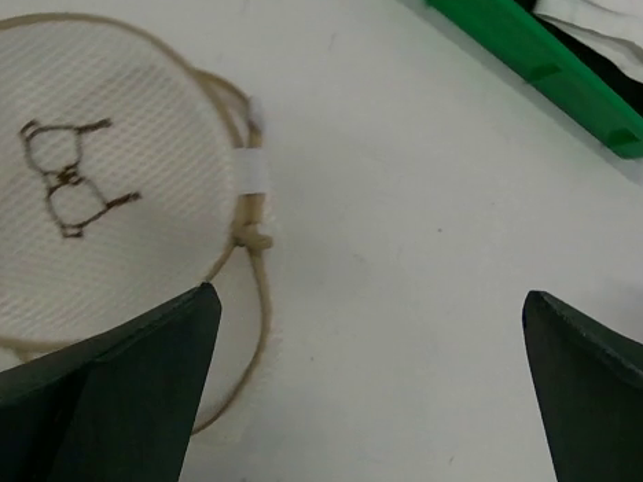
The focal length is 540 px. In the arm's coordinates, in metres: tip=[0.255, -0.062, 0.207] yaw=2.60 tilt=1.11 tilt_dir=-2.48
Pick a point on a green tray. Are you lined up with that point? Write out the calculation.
Green tray: at (476, 6)
Spot straight below the gripper: (179, 292)
Gap right in the image ~ 0.196 m
Gap up in the image ~ 0.222 m
Image right, in the arm's axes = (cos(yaw), sin(yaw)) = (cos(2.60), sin(2.60)) = (-0.857, 0.516)
Image up, in the arm's axes = (-sin(yaw), cos(yaw)) = (-0.516, -0.857)
Move = gap right * image right + gap up * image up = 0.196 * (-0.857, 0.516) + 0.222 * (-0.516, -0.857) = (-0.283, -0.089) m
Goal = tip + move = (0.255, -0.062) + (-0.283, -0.089) = (-0.028, -0.151) m
Length of the move = sqrt((-0.283)**2 + (-0.089)**2) = 0.297 m
Lined up (within 0.02 m)? 0.297 >= 0.02, so no
